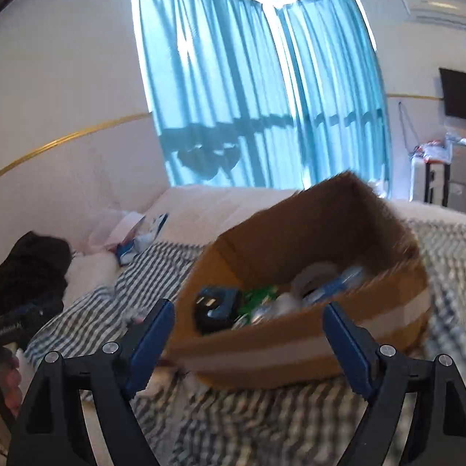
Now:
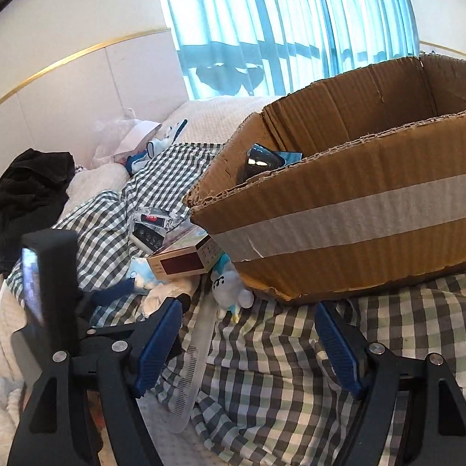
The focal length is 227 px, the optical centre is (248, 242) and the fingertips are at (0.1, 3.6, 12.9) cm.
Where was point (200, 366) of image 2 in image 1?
[176, 428]
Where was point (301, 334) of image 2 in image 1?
[241, 409]
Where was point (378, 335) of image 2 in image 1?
[279, 415]
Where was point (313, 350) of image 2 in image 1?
[248, 421]
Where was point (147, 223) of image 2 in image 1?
[136, 323]
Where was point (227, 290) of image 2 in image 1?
[192, 381]
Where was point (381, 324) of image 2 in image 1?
[283, 408]
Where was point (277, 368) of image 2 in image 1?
[225, 430]
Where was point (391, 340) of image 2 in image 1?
[286, 419]
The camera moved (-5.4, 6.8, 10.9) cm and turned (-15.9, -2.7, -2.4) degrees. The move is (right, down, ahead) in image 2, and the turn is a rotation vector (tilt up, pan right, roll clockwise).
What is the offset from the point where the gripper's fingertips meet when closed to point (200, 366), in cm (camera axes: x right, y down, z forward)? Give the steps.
Same point in image 1: (176, 428)
Lens distortion: too large to triangulate
Estimated depth ≈ 20.2 cm
Right of the camera ≈ -4.9 cm
Down from the camera ≈ 12.6 cm
Offset = (right, down, depth) - fingertips = (-4.9, 12.6, 20.2) - (0.1, 3.6, 12.9) = (-5.0, 9.0, 7.3) cm
Is that point where the fingertips would close? no
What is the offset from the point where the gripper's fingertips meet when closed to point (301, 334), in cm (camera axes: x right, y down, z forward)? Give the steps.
Same point in image 1: (241, 409)
Lens distortion: too large to triangulate
Estimated depth ≈ 19.9 cm
Right of the camera ≈ 5.1 cm
Down from the camera ≈ 8.7 cm
Offset = (right, down, depth) - fingertips = (5.1, 8.7, 19.9) - (0.1, 3.6, 12.9) = (5.0, 5.1, 7.0) cm
Is that point where the fingertips would close? no
